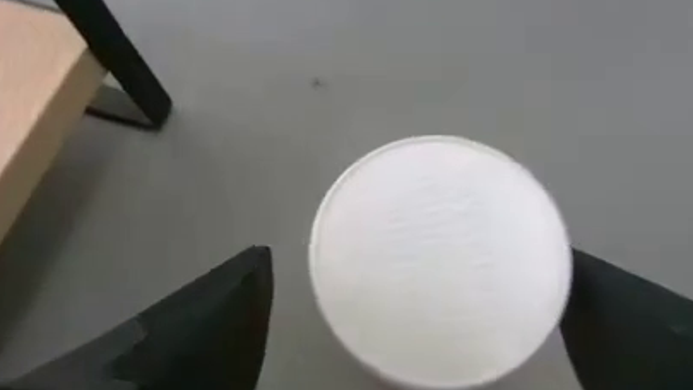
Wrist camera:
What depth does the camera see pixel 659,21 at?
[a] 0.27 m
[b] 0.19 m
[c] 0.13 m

[b] 0.19 m

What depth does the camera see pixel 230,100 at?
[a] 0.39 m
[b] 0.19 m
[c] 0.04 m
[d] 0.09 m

[b] 0.19 m

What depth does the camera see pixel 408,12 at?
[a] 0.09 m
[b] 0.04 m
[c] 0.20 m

[c] 0.20 m

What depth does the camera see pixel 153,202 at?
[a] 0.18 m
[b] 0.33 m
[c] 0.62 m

[a] 0.18 m

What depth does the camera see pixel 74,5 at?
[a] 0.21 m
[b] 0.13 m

[b] 0.13 m

